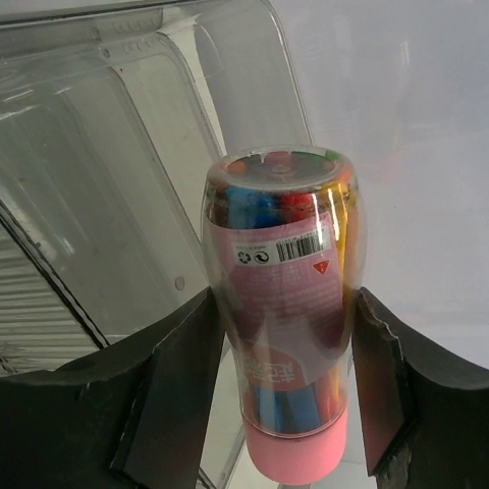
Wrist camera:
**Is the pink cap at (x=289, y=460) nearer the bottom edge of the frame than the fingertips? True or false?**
True

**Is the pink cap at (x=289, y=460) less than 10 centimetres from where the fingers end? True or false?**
True

